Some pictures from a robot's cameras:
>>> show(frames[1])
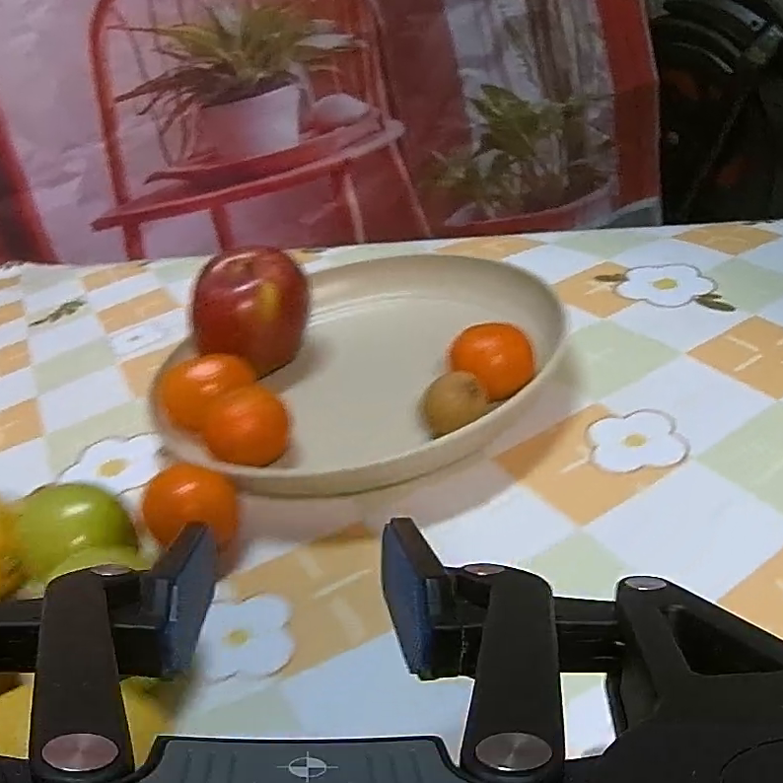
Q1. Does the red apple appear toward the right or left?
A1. left

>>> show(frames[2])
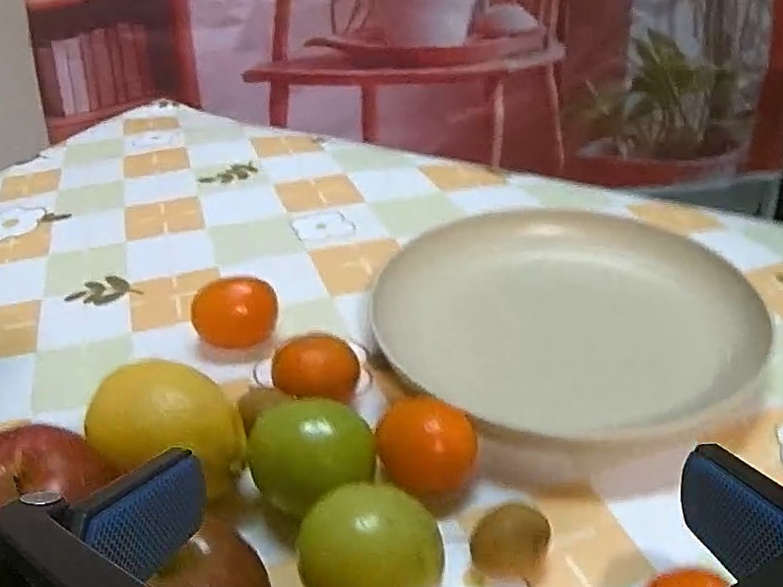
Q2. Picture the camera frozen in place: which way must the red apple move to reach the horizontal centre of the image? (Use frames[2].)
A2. right

